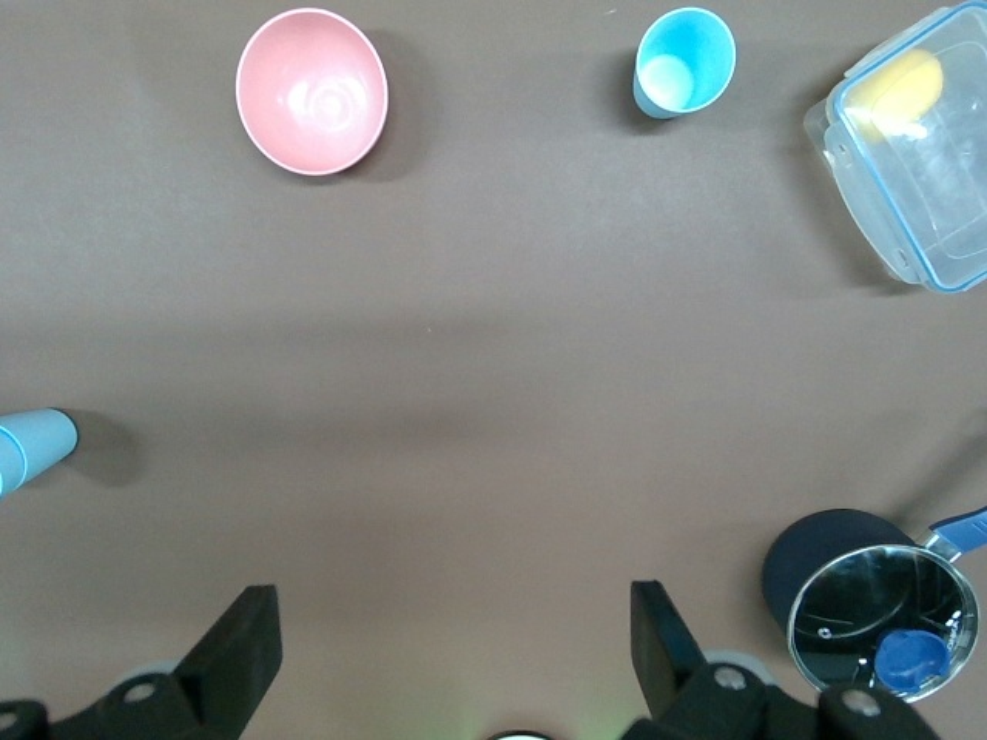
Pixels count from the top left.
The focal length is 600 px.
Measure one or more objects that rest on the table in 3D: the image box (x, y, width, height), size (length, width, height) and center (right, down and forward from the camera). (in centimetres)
- blue cup: [634, 8, 102, 111]; [8.5, 7.7, 5.8]; [15.5, -26.0, 51.2] cm
- pink bowl: [236, 8, 153, 168]; [13.5, 12.5, 4.9]; [-15.8, -24.8, 54.2] cm

